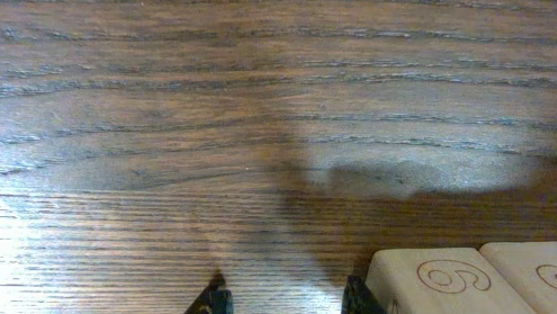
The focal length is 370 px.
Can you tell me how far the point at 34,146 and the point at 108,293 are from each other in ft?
0.14

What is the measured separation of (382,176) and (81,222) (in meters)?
0.07

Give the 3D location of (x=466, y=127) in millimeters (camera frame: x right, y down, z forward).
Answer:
(42, -7, 83)

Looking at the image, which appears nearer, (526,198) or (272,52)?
(272,52)

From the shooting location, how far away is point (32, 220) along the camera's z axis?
7.9cm

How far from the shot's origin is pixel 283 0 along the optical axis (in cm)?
6.7

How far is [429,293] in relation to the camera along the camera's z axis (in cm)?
8.5

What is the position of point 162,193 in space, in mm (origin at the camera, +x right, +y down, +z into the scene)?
(-26, 8, 80)

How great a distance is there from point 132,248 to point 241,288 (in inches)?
1.18

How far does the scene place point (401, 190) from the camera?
0.09 meters

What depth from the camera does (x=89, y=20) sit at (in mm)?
64

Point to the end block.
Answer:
(452, 298)

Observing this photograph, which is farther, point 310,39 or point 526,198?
point 526,198

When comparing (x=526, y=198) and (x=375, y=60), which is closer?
(x=375, y=60)

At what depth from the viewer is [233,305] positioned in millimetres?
97

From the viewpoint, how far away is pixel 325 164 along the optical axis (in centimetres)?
8.2

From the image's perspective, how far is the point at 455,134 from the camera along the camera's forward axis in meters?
0.08

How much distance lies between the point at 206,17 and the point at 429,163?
0.06 m
